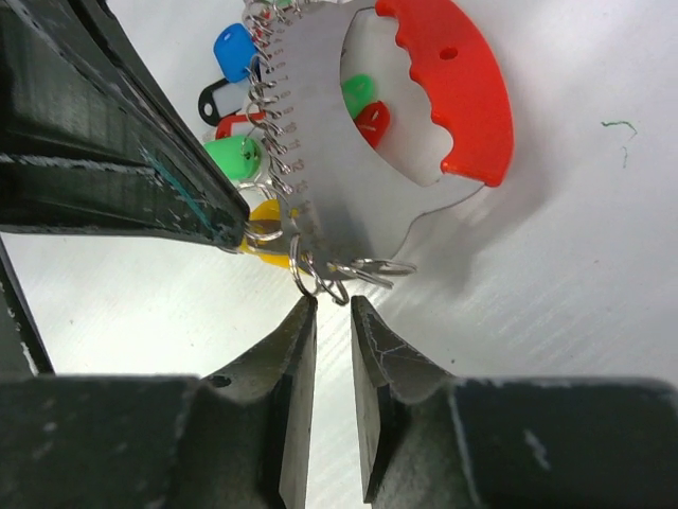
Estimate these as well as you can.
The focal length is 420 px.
Q: Would panning the wrist camera slightly left bring the red grip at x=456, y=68 nearer the image centre?
A: No
Q: Scanning the picture right to left like Arabic text, which would you reach first, the green key at x=238, y=161 or the red grip?
A: The red grip
